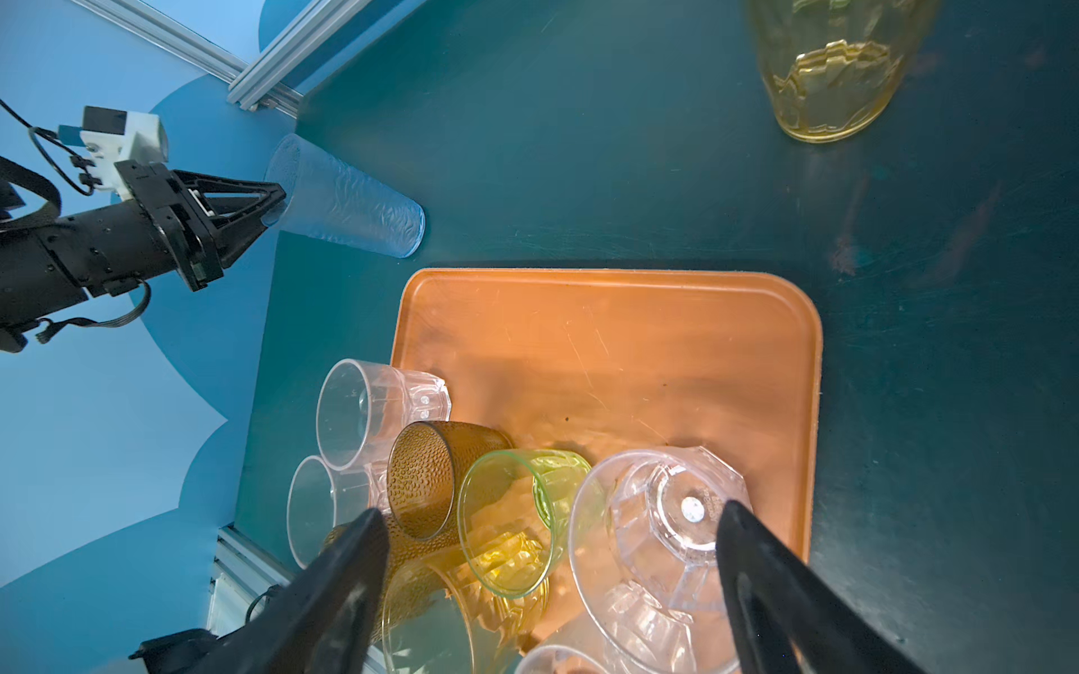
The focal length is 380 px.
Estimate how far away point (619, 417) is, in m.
0.273
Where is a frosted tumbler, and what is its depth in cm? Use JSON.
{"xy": [339, 206], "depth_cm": 35.6}
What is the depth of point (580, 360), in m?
0.298
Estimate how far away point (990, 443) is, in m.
0.175
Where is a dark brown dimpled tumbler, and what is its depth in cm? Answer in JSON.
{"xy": [436, 452], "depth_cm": 27.2}
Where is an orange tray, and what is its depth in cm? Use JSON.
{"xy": [593, 361], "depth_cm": 29.1}
